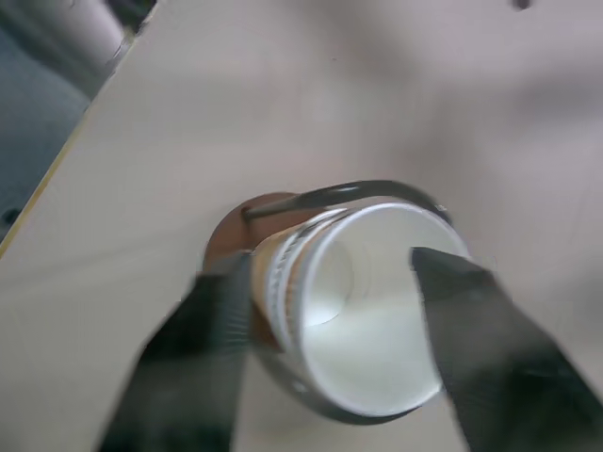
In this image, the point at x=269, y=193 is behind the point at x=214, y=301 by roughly 17.5 centimeters.
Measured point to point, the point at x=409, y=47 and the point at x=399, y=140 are 7.7 centimeters apart.
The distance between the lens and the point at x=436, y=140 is 30.1 centimeters.
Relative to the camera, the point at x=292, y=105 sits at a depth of 25.8 centimeters.
